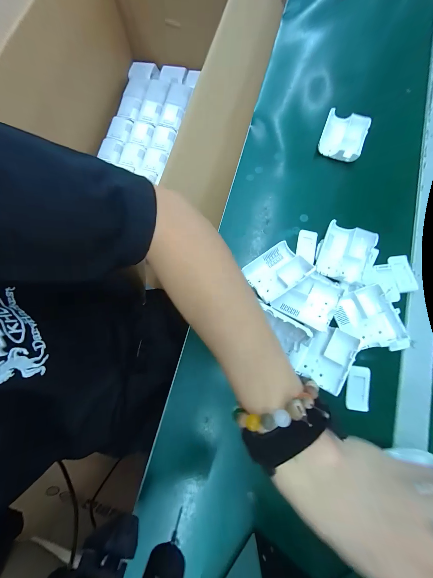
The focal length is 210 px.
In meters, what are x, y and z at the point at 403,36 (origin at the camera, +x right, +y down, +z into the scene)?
(0.484, -0.655, 0.548)

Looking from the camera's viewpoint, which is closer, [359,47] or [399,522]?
[399,522]

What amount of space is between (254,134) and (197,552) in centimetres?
61.8

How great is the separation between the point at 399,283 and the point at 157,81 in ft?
2.861

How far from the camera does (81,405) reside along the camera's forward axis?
0.900 ft

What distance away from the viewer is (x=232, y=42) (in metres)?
0.437

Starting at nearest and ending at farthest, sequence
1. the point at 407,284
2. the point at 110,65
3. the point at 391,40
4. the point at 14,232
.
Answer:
the point at 14,232 → the point at 407,284 → the point at 391,40 → the point at 110,65

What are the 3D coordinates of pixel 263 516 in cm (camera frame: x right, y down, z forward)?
(5.7, 27.6, 25.6)

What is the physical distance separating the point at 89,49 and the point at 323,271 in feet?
3.072

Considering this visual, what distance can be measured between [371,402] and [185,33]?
39.21 inches

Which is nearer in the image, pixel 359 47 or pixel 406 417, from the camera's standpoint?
pixel 406 417

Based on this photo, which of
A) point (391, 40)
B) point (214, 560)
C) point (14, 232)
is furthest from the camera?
point (391, 40)

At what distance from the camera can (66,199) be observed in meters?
0.133

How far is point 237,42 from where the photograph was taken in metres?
0.447

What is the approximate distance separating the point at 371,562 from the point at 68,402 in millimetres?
316

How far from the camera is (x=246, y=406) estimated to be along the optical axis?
0.154m

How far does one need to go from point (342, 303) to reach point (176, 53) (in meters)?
0.894

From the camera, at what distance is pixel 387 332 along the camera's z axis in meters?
0.282

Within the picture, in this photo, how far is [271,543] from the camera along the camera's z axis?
0.800 ft

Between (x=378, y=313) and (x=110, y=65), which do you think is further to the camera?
(x=110, y=65)

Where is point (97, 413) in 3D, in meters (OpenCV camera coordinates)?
(-0.164, 0.172, 0.292)

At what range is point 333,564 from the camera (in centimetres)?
23.3

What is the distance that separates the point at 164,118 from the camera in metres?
0.651
